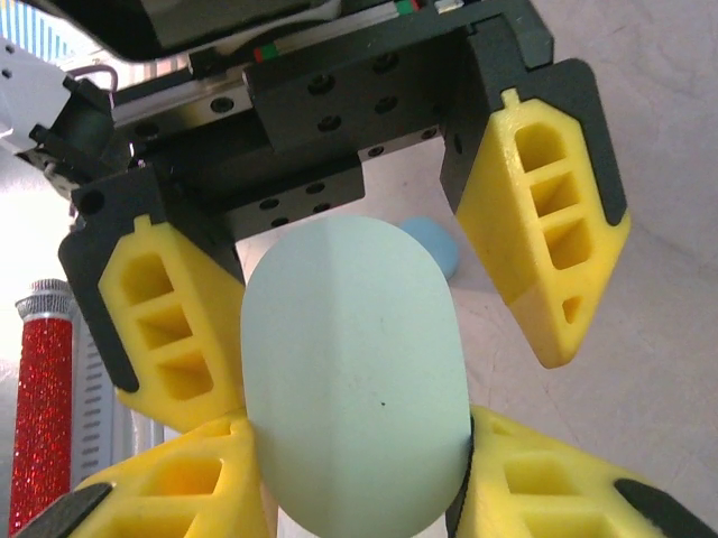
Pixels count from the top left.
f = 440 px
How far is the surface at column 385, row 423 located from the mint case seen at column 349, row 337?
1.6 cm
How far back from the lens is the surface at column 92, row 206?
9.8 cm
Which is further off, the mint case seen at column 349, row 337 or the surface at column 204, row 242?
the surface at column 204, row 242
